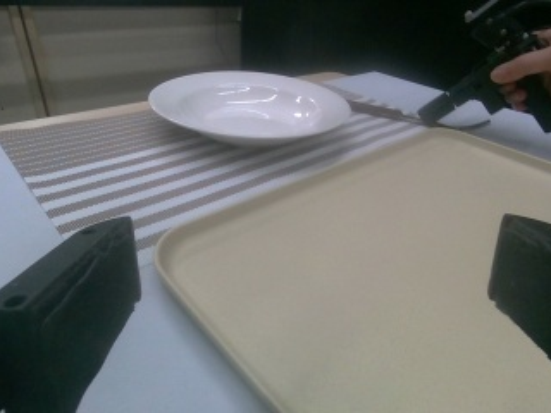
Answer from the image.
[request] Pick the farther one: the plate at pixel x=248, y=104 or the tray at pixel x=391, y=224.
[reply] The plate.
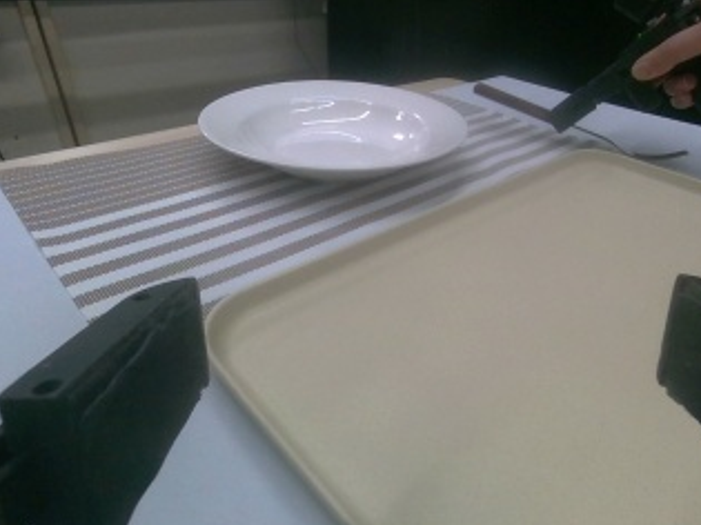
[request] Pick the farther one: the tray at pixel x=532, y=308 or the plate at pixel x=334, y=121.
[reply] The plate.
